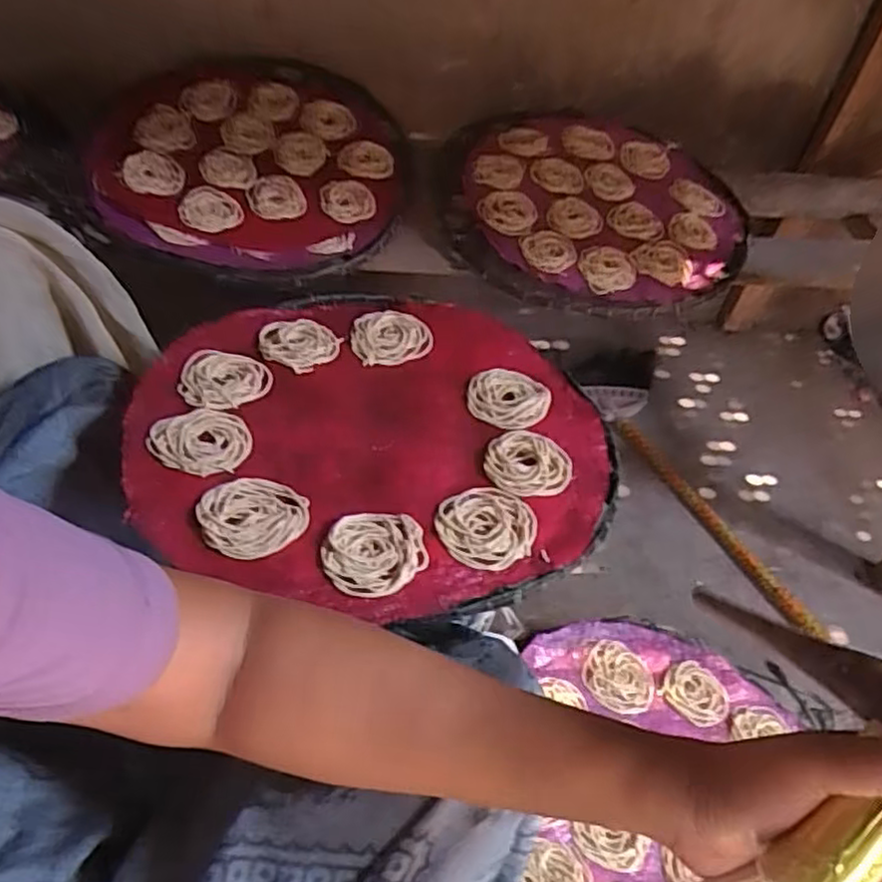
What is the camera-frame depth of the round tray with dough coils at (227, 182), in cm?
86.2
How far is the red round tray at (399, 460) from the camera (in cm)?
55.0
